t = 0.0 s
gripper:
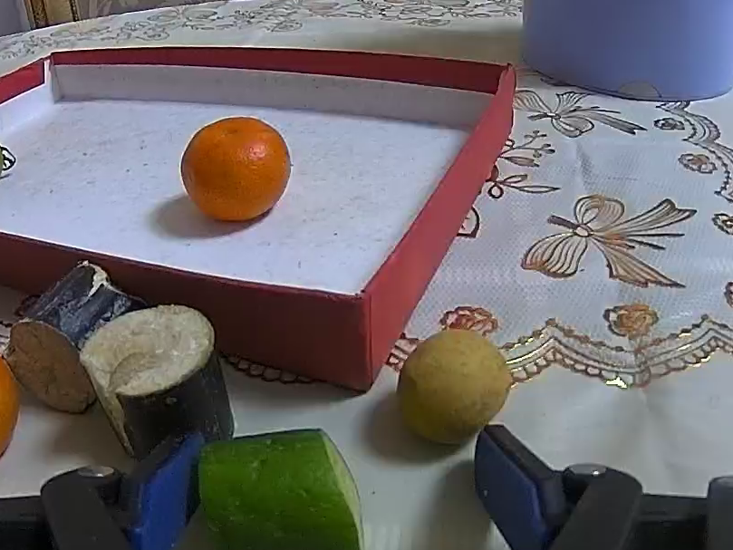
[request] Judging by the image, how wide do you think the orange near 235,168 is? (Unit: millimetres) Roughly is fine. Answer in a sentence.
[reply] The width of the orange near 235,168 is 43 mm.
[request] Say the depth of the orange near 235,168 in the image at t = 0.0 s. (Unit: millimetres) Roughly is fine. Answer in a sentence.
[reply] Seen from the camera, the orange near 235,168 in the image at t = 0.0 s lies at a depth of 250 mm.
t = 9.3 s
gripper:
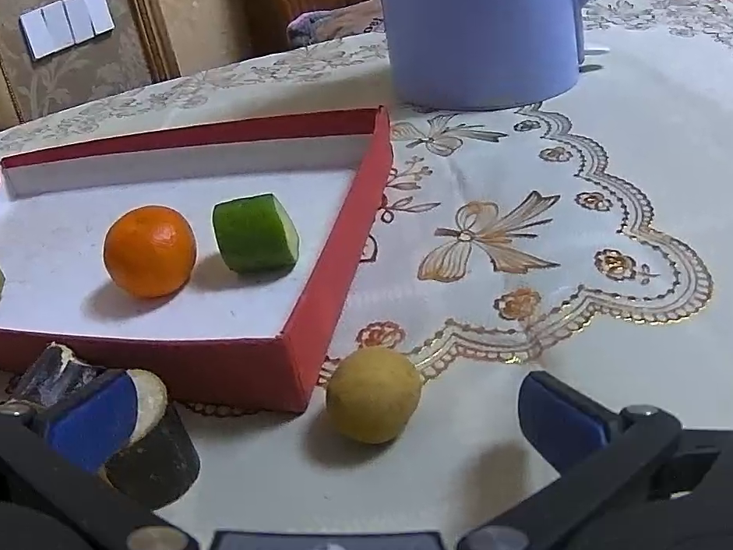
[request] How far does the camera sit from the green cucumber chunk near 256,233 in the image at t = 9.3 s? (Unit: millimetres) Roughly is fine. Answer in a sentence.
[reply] The distance between the lens and the green cucumber chunk near 256,233 in the image at t = 9.3 s is 246 mm.
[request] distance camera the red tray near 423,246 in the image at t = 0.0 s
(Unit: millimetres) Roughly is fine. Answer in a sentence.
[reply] Measured from the camera, the red tray near 423,246 in the image at t = 0.0 s is 209 mm away.
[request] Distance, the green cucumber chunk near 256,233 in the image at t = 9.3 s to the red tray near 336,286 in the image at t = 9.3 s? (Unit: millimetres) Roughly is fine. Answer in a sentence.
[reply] From the green cucumber chunk near 256,233 in the image at t = 9.3 s to the red tray near 336,286 in the image at t = 9.3 s it is 46 mm.
